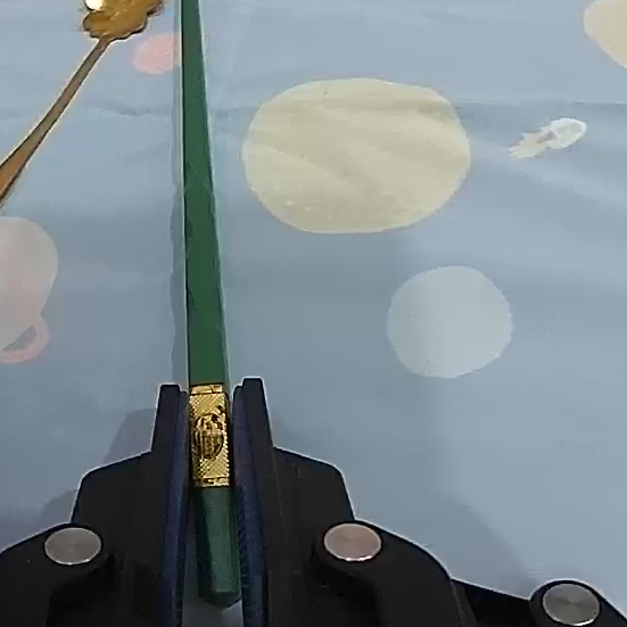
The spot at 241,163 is 0.0 cm above the tabletop.
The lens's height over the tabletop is 12.1 cm.
